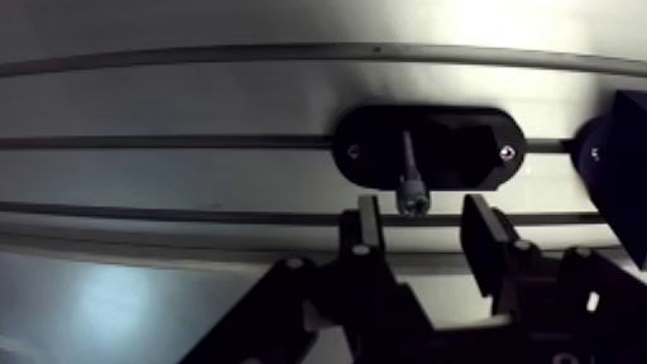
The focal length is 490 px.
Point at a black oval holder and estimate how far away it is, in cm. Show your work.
Position in the image: (473, 149)
Opposite edges: (332, 146), (526, 150)
Size in the image = √((526 − 332)² + (150 − 146)²) = 194 px
Actual size ≈ 10.4 cm
Distance = focal length × actual size ÷ size in the image = 490 × 10.4 ÷ 194 = 26.3 cm
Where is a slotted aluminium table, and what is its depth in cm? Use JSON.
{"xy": [182, 89], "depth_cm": 24.8}
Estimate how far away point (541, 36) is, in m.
0.228
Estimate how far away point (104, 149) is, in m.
0.266
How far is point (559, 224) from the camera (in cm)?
28.2
